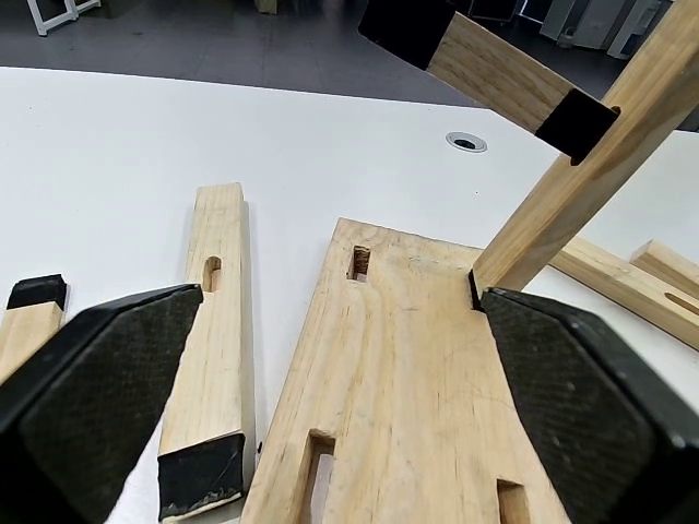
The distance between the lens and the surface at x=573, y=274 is 30.5 cm.
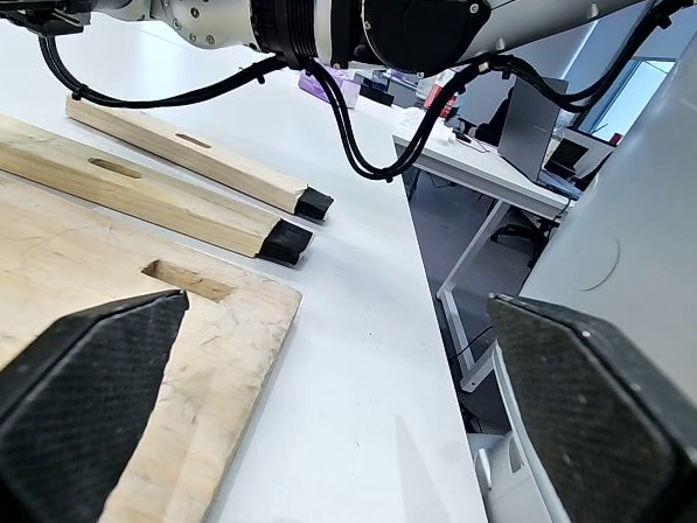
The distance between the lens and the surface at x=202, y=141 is 32.2 cm.
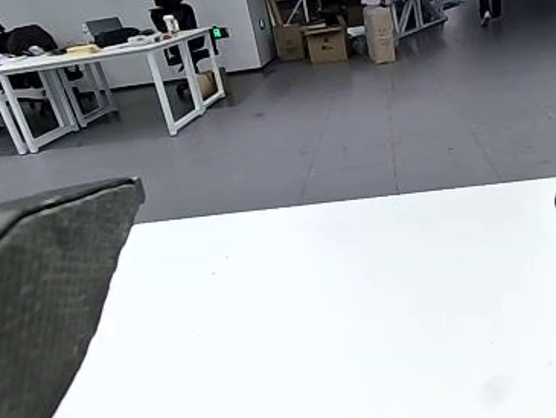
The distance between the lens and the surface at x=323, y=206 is 57.3 cm.
